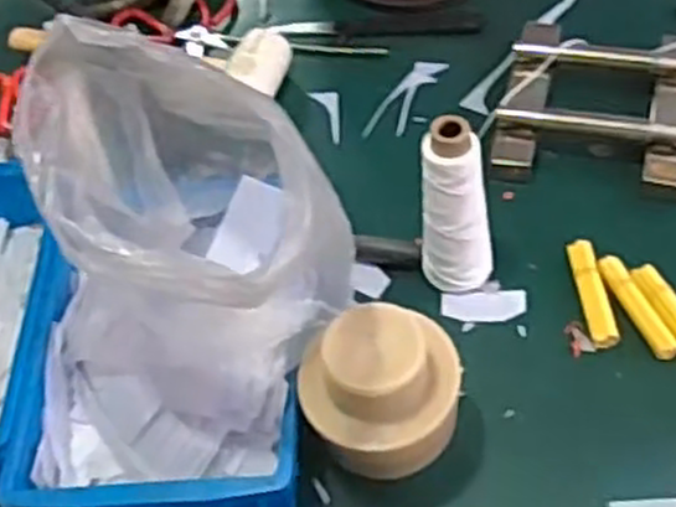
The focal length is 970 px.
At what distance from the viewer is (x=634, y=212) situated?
852 mm

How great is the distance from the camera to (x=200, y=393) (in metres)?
0.707

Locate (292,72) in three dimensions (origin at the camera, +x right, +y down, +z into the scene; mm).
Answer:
(-44, -189, 1009)

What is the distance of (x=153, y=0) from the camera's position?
1.111 m

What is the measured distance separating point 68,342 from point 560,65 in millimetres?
530

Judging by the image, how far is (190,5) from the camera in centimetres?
109.1

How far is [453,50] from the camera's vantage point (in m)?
1.022

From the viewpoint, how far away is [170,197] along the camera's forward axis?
734 mm

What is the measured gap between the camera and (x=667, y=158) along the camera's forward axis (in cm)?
85.3

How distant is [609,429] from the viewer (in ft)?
2.412

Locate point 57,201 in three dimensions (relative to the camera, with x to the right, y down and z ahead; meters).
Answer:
(-0.168, -0.033, 0.611)

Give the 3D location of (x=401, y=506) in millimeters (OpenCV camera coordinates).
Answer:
(51, 190, 736)

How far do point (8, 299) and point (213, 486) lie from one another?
0.295 meters

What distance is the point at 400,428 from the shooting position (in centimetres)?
66.4
